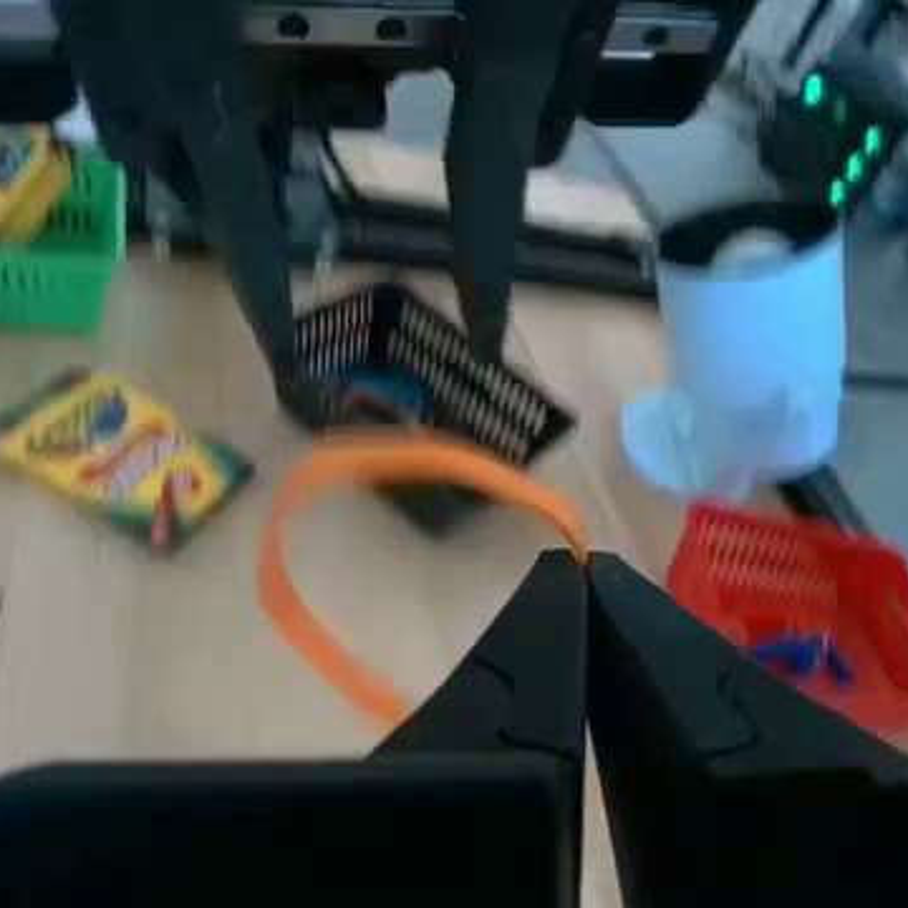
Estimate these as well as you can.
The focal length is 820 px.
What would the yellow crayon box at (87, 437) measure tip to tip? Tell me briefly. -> Best guess, 11.4 centimeters.
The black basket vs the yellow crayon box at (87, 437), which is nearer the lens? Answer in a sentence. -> That's the yellow crayon box.
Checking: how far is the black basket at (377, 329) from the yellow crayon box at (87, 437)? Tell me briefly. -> Roughly 18.4 centimeters in a straight line.
